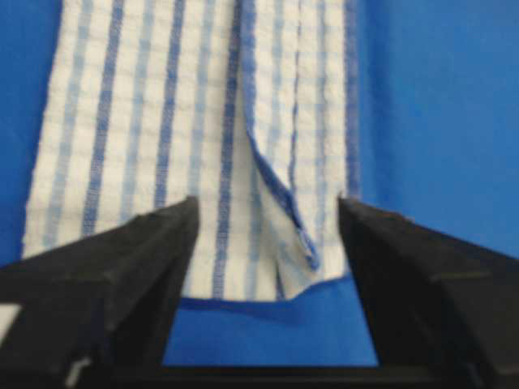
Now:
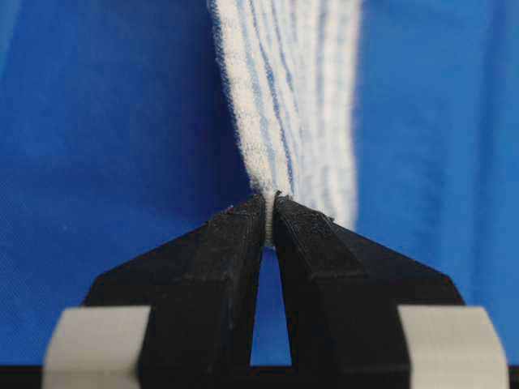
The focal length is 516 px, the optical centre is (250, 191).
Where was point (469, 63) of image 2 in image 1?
out of view
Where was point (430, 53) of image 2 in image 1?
out of view
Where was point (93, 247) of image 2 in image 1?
out of view
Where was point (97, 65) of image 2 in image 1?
out of view
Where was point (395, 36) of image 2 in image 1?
out of view
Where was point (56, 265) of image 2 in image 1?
out of view
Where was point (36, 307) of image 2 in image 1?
out of view
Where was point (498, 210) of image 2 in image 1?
[404, 168]
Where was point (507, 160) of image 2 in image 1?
[407, 105]
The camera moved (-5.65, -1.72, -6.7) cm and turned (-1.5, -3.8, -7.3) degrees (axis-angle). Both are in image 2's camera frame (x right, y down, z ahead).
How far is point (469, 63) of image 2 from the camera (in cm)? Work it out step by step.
Same point in image 1: out of view, so can't triangulate
Depth by eye ≈ 30.9 cm
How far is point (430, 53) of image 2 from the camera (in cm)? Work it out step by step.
Same point in image 1: out of view, so can't triangulate
Depth by eye ≈ 30.8 cm
